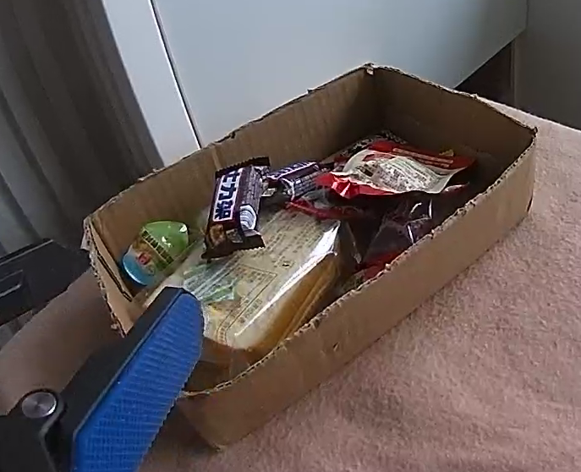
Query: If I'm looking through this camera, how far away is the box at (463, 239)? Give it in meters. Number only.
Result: 0.277
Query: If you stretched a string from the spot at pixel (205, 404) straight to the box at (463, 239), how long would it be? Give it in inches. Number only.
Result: 6.4
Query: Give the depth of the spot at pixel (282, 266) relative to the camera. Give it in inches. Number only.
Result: 11.1
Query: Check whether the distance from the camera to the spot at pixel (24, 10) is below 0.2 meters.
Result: No
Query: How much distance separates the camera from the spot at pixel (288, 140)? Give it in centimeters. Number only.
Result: 38.7
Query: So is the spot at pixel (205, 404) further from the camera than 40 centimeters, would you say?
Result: No
